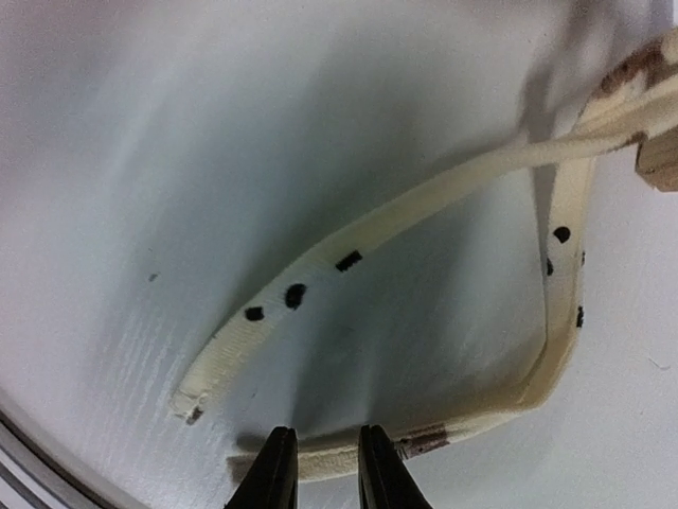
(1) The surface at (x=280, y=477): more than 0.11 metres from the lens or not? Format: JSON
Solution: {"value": false}
